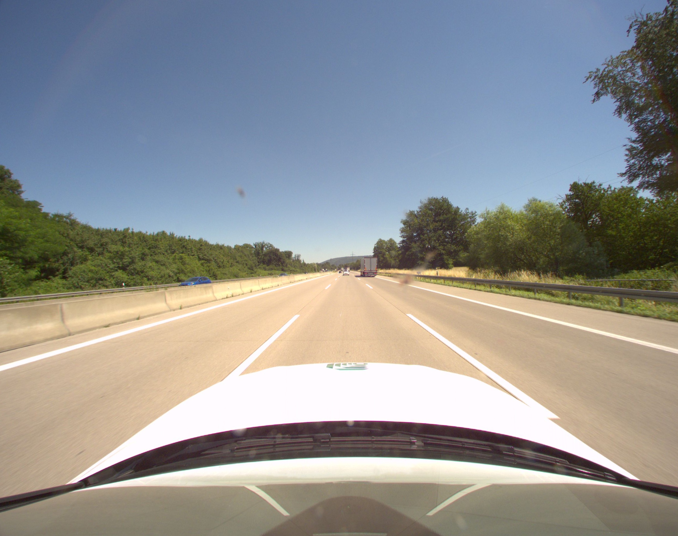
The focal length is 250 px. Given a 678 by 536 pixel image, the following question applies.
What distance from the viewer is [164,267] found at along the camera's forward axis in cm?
4387

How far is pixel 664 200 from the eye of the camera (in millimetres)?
30039

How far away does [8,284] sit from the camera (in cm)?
2266

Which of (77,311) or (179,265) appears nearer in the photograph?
(77,311)

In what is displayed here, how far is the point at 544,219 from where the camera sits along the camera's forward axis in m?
22.1

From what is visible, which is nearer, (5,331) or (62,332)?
(5,331)

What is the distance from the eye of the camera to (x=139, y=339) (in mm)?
5798

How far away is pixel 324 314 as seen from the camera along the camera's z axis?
8.52 m

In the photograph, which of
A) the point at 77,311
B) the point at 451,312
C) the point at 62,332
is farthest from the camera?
the point at 451,312

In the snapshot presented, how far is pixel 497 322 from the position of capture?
7015mm

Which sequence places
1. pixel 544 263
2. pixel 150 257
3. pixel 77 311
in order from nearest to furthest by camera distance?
1. pixel 77 311
2. pixel 544 263
3. pixel 150 257

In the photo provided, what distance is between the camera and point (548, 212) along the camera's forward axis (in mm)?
22118

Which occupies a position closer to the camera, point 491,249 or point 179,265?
point 491,249

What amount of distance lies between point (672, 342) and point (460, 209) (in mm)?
60679

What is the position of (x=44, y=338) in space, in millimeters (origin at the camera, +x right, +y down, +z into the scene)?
(-6746, 1591, 5724)

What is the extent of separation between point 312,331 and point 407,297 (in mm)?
8488

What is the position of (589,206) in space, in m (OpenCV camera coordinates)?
(34.38, -8.32, 35.53)

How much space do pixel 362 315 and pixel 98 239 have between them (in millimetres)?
48823

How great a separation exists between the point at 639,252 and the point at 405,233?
41568mm

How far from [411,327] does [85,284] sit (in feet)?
129

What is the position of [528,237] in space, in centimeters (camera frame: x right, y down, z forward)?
(1967, -302, 2705)

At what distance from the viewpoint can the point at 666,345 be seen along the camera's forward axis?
478cm

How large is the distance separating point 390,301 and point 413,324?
4.78 m
